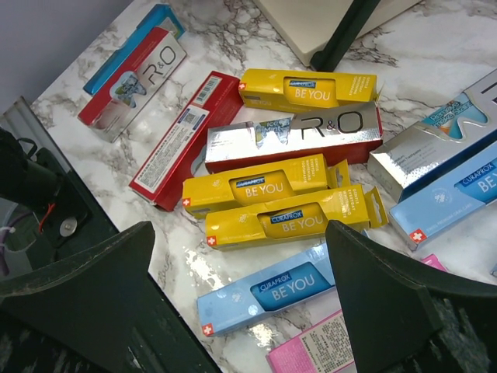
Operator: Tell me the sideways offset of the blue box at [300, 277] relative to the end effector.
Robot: right by 5.2 cm
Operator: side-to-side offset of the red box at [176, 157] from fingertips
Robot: left by 8.0 cm
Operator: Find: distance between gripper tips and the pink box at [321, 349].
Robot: 15.6 cm
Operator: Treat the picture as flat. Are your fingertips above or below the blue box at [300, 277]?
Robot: above
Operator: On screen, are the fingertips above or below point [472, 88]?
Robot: below
